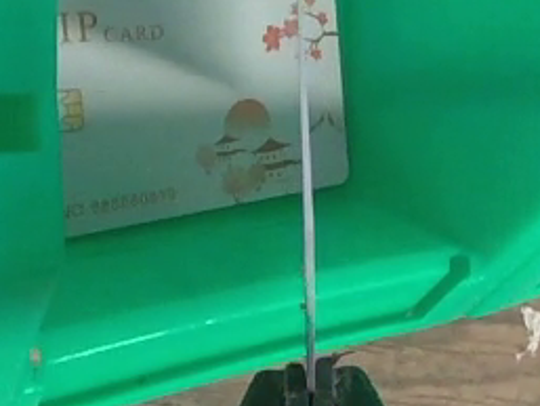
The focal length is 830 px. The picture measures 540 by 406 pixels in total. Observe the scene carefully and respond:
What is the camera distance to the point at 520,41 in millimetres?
161

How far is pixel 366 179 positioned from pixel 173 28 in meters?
0.061

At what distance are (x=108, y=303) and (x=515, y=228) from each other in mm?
82

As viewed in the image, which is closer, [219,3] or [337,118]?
[219,3]

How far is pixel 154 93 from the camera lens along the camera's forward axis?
0.181 meters

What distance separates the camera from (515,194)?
0.166 meters

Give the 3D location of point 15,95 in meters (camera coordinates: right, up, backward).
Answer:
(-0.029, 0.012, -0.094)

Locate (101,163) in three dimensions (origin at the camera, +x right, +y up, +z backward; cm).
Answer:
(-3.6, 0.9, -17.7)

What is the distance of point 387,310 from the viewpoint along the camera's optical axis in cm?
18.4

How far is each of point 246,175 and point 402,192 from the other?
0.037 m

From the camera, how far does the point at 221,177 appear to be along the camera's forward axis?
0.192m

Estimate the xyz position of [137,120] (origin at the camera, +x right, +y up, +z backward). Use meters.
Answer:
(-0.029, 0.018, -0.180)

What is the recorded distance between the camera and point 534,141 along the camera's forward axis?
161 millimetres

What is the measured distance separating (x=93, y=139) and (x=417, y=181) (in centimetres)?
7.3

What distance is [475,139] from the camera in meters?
0.174

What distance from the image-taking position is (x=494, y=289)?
7.47 inches

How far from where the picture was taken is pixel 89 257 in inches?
6.44

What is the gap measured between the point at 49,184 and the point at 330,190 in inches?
4.68

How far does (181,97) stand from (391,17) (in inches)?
2.09
